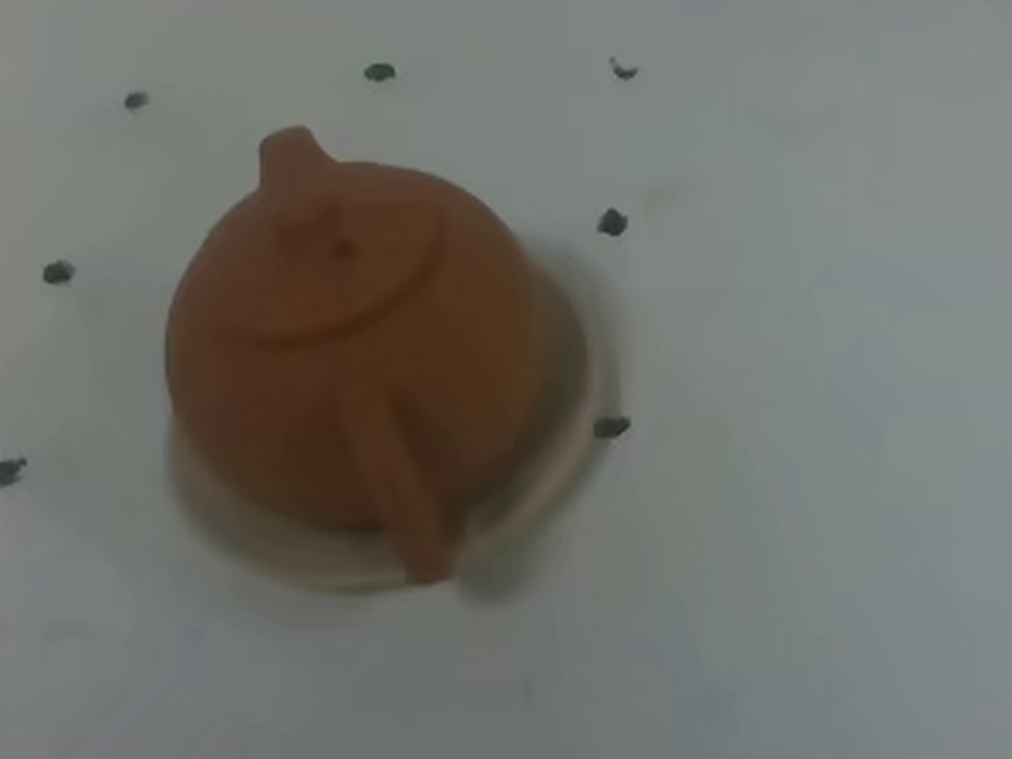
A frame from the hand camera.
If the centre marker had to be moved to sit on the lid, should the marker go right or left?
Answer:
left
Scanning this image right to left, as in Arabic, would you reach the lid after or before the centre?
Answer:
after
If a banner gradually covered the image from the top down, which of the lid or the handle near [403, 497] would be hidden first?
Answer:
the lid
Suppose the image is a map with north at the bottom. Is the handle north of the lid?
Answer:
yes
